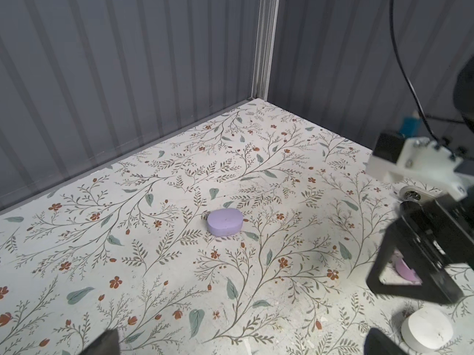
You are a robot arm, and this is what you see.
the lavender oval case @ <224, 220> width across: 0.06 meters
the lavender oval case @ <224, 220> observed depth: 0.40 meters
